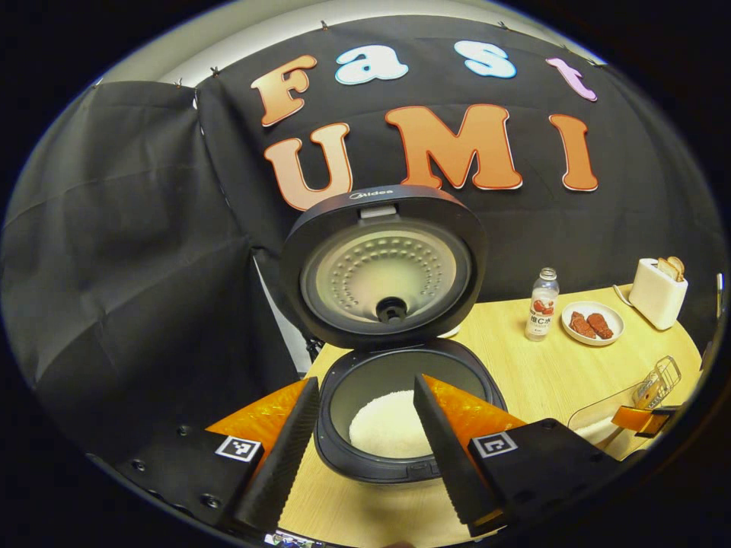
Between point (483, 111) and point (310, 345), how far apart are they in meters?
1.330

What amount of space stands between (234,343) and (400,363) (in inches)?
27.92

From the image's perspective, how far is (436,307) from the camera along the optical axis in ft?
1.015

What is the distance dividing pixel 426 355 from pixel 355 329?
0.372 ft

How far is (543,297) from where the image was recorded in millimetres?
431

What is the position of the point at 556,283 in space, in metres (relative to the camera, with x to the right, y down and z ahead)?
(0.427, 0.023, 0.422)

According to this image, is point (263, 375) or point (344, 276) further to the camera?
point (263, 375)

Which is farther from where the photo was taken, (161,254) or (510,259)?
(510,259)

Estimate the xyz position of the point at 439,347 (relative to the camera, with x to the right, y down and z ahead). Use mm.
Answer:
(109, 122, 330)

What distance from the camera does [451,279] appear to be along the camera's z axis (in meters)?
0.284

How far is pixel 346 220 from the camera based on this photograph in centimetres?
21.1

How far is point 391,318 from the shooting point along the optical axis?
316 mm

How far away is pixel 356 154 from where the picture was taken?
66.1cm

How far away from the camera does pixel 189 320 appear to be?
593 millimetres

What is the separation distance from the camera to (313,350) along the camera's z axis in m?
1.189

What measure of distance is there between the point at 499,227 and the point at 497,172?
18.8cm

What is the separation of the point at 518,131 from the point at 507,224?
0.345m

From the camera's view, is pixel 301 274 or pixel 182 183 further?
pixel 182 183

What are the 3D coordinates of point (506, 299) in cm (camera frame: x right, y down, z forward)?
(48.4, 9.8, 73.1)

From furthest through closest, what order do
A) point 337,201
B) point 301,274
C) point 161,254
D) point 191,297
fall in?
point 191,297 > point 161,254 > point 301,274 > point 337,201

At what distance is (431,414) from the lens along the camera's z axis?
0.100m

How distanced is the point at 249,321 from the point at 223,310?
0.164 metres

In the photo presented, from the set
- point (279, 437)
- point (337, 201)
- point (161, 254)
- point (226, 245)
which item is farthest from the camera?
point (226, 245)
